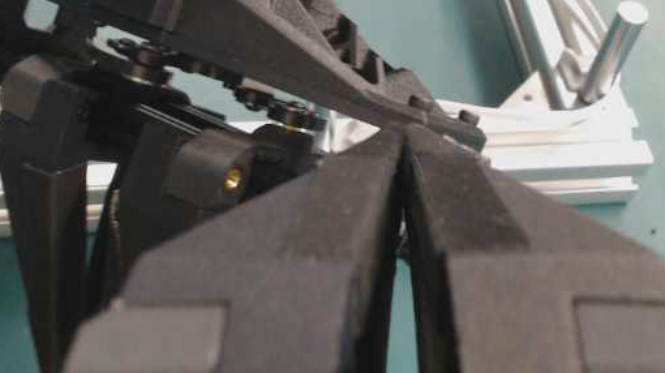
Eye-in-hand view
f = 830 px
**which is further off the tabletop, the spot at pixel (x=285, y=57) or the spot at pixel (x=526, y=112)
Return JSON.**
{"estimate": "spot at pixel (x=285, y=57)"}

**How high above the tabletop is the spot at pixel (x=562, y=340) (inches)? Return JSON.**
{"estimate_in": 9.2}

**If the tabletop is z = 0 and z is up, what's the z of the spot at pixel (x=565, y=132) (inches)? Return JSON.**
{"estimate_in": 1.0}

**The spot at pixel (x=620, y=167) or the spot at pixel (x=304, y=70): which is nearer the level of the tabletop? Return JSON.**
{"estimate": "spot at pixel (x=620, y=167)"}

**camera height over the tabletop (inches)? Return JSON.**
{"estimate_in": 11.2}

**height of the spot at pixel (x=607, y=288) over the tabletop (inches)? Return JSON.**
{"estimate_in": 9.2}

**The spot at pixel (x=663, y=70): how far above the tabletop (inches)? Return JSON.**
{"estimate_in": 0.0}

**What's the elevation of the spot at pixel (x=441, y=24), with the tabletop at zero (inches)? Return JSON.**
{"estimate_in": 0.0}

